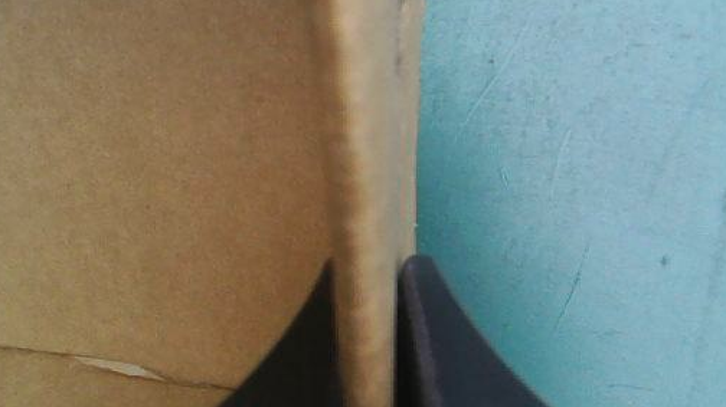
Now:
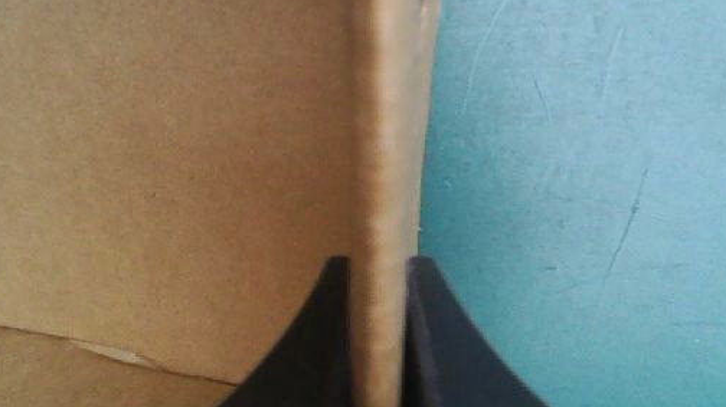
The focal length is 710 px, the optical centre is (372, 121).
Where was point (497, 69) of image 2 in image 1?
[468, 156]
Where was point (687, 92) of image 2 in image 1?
[623, 185]
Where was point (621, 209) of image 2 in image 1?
[565, 279]
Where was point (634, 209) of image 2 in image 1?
[576, 280]
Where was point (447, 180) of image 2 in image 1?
[422, 243]
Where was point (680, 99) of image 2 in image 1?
[617, 191]
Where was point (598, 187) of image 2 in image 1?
[546, 259]
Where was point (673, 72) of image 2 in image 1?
[611, 168]
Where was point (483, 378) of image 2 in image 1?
on the gripper
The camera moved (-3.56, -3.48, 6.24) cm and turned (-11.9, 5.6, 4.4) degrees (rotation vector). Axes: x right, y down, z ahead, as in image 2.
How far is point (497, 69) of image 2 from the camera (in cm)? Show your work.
Same point in image 1: (468, 156)
Lens distortion: small
Corrected for the turn = (468, 156) rotated by (11.9, -5.6, -4.4) degrees = (395, 3)
Parallax in x = 395 - 497 = -102 px
Pixels from centre = 395 - 372 = 23 px
Depth = (focal length * move right - pixels from centre * move ahead) / parallax = (710 * (-3.56) - 23 * 6.24) / (-102) = (-2527.6 - 143.52) / (-102) = -2671.12 / (-102) = 26.2 cm
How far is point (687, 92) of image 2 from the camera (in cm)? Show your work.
Same point in image 1: (623, 185)
Lens distortion: small
Corrected for the turn = (623, 185) rotated by (11.9, -5.6, -4.4) degrees = (547, 21)
Parallax in x = 547 - 687 = -140 px
Pixels from centre = 547 - 372 = 175 px
Depth = (focal length * move right - pixels from centre * move ahead) / parallax = (710 * (-3.56) - 175 * 6.24) / (-140) = (-2527.6 - 1092) / (-140) = -3619.6 / (-140) = 25.9 cm
